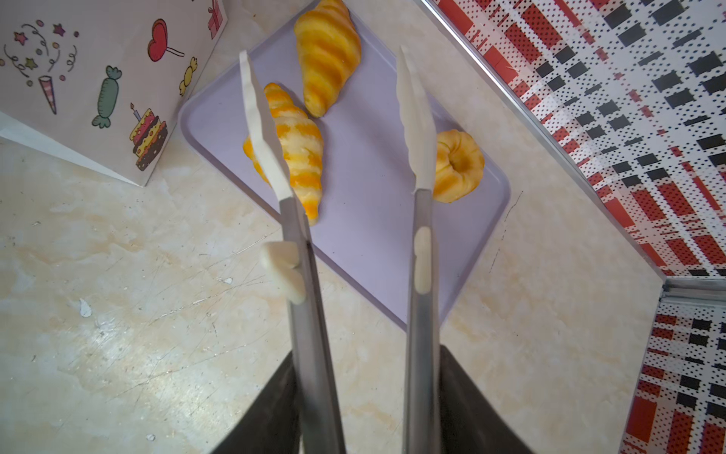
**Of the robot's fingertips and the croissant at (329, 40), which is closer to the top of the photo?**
the croissant at (329, 40)

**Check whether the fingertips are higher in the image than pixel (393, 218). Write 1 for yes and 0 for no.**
0

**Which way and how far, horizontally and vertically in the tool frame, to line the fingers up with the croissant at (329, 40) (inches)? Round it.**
left 2 inches, then up 5 inches

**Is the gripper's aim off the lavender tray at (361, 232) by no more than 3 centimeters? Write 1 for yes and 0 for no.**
0

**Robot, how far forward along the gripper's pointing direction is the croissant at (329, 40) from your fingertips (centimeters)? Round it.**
approximately 29 centimeters

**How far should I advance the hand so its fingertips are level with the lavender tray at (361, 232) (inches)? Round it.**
approximately 9 inches

